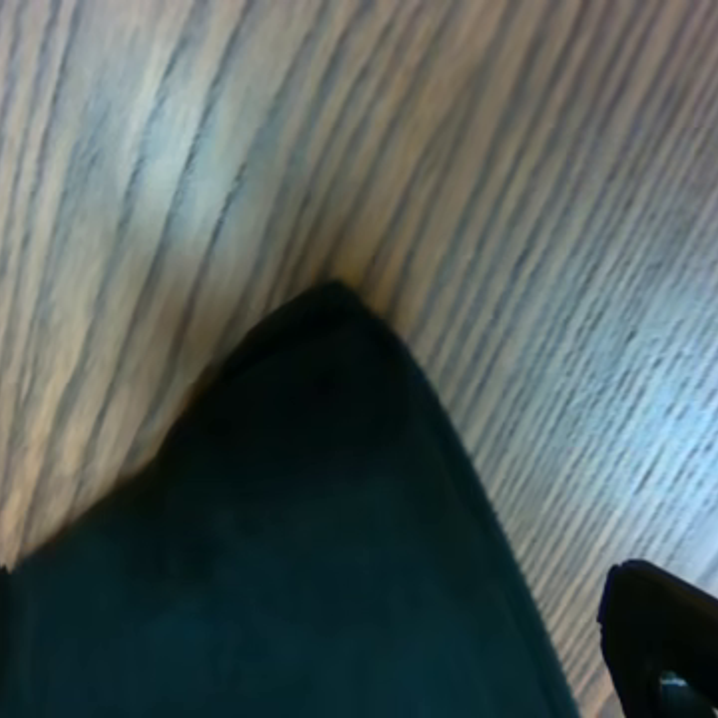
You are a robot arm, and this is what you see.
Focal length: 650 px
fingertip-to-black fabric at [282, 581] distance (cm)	7.7
